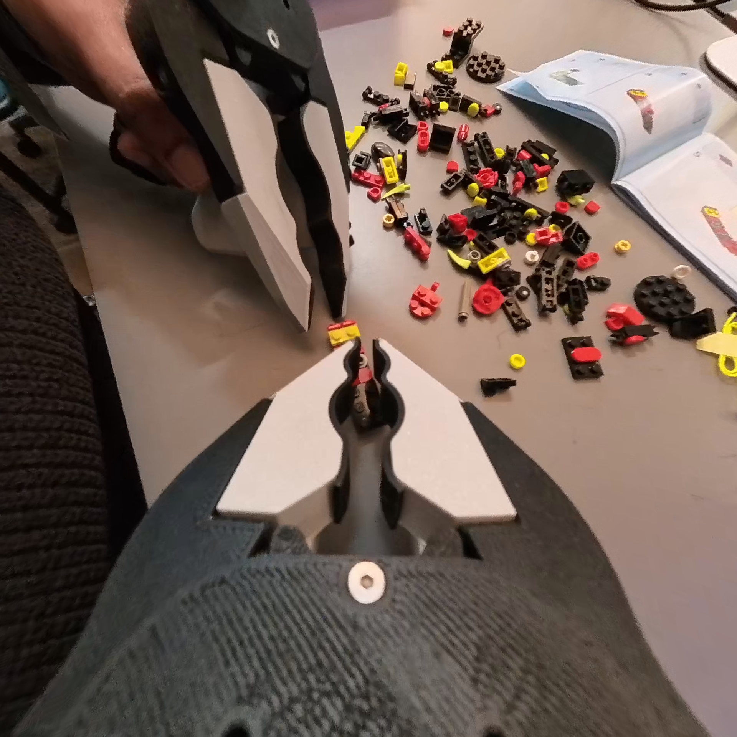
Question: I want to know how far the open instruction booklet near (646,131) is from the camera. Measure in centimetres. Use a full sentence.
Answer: The z-distance from the camera to the open instruction booklet near (646,131) is 21.1 centimetres.

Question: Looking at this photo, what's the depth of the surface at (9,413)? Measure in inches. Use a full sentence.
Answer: Relative to the camera, the surface at (9,413) sits at a depth of 4.1 inches.

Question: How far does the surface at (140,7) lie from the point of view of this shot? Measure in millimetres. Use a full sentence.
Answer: Relative to the camera, the surface at (140,7) sits at a depth of 91 millimetres.

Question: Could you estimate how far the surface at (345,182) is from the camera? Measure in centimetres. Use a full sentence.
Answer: From the viewpoint of this photo, the surface at (345,182) is 16.6 centimetres away.

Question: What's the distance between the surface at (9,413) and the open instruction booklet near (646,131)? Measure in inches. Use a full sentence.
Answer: The distance separating the surface at (9,413) and the open instruction booklet near (646,131) is roughly 14.7 inches.

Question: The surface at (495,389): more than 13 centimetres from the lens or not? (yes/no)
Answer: yes

